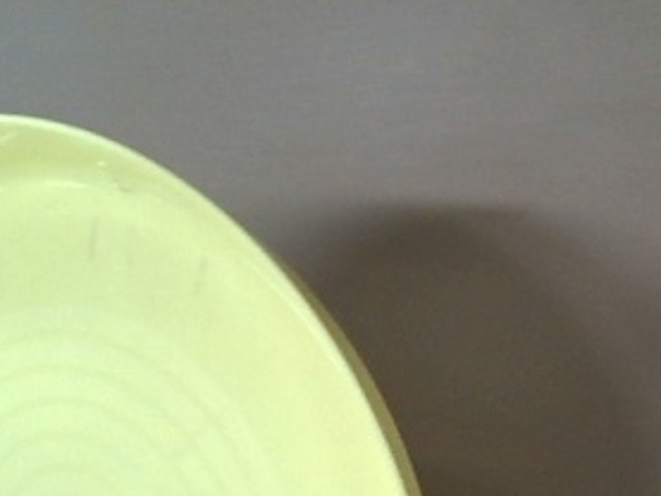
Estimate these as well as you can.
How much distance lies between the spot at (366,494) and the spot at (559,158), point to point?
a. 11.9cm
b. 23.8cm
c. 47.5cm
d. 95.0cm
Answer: a
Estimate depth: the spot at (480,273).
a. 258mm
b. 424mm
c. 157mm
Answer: a
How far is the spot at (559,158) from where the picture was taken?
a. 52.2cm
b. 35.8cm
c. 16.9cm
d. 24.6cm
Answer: d
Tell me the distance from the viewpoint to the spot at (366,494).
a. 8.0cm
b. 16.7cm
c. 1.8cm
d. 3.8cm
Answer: b
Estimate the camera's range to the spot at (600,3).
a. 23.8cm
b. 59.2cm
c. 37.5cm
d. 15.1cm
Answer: a
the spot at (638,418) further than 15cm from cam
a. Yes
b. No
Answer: a
